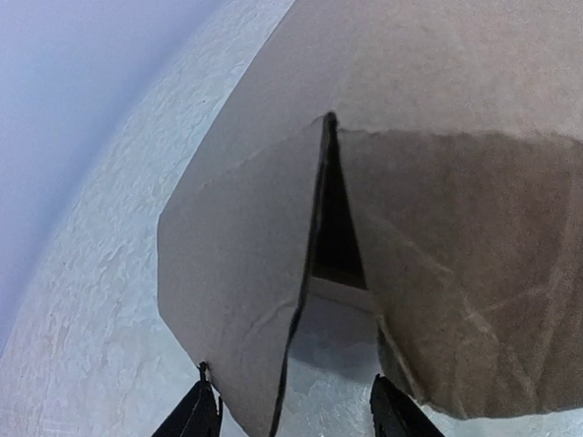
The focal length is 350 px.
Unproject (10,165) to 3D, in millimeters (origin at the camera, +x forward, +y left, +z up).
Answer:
(406, 429, 82)

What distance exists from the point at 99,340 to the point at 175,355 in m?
0.114

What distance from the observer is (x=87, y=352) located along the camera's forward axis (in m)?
0.288

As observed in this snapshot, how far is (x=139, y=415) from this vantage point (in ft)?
0.726

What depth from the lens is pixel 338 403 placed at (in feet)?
0.532

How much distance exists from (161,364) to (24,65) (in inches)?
18.55

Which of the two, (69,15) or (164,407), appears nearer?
(164,407)

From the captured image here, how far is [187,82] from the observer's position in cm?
43.8

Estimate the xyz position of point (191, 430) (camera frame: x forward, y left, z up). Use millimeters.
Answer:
(67, 23, -49)

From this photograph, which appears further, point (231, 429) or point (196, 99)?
point (196, 99)

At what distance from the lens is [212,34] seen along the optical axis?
48.6 cm

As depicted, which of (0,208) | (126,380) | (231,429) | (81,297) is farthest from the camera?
(0,208)

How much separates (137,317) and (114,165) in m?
0.257

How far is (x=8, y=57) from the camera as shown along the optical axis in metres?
0.350

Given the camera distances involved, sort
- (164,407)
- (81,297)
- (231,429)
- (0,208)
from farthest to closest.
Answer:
(0,208)
(81,297)
(164,407)
(231,429)

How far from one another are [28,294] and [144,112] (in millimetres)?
344

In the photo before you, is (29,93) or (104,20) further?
(104,20)

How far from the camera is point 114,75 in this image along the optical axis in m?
0.486

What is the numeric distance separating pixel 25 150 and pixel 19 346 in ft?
0.985

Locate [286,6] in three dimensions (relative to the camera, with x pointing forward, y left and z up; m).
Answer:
(0.408, 0.007, 0.285)

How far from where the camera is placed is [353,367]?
6.61 inches

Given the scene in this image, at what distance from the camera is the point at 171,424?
68mm

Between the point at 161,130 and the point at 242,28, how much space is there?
18.7 centimetres
